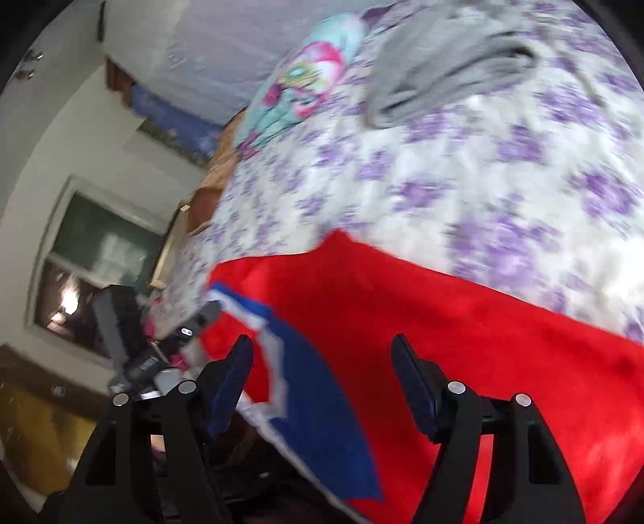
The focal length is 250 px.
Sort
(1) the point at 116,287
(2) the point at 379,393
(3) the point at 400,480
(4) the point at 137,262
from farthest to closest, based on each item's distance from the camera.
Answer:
(4) the point at 137,262 → (1) the point at 116,287 → (2) the point at 379,393 → (3) the point at 400,480

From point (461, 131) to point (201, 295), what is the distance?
56.0 cm

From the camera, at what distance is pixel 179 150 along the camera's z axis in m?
1.460

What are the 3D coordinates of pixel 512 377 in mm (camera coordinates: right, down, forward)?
(92, 50, 87)

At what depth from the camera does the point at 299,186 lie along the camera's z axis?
1.159ft

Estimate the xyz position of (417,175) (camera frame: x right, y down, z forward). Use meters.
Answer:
(0.086, -0.090, 0.202)

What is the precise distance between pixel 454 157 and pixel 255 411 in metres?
0.316

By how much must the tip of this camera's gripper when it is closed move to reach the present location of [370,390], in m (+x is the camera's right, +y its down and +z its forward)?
(0.030, 0.041, 0.022)

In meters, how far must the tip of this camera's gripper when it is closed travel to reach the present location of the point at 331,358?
0.064

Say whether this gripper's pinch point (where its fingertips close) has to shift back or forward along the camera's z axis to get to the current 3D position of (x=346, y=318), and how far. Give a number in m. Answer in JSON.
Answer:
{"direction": "forward", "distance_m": 0.053}

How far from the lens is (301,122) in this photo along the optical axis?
48.3 centimetres

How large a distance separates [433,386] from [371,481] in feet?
0.332

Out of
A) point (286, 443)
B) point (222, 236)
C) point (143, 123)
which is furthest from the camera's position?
point (143, 123)

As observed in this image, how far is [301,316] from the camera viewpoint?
22.5 centimetres

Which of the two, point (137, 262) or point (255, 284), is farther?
point (137, 262)

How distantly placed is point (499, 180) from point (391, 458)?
7.82 inches

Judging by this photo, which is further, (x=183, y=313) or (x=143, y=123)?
(x=143, y=123)

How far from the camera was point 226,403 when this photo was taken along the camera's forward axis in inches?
2.97

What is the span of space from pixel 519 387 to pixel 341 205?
0.244m

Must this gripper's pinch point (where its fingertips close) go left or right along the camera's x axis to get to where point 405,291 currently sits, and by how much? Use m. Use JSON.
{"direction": "right", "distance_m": 0.048}

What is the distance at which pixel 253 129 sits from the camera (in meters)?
0.601

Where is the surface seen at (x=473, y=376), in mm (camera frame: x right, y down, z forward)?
(77, 52, 103)

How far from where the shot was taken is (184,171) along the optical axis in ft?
5.027

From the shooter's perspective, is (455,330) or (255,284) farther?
(255,284)

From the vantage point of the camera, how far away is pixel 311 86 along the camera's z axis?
1.309ft

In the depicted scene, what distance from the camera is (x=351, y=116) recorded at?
0.333 metres

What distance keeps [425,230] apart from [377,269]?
0.054 meters
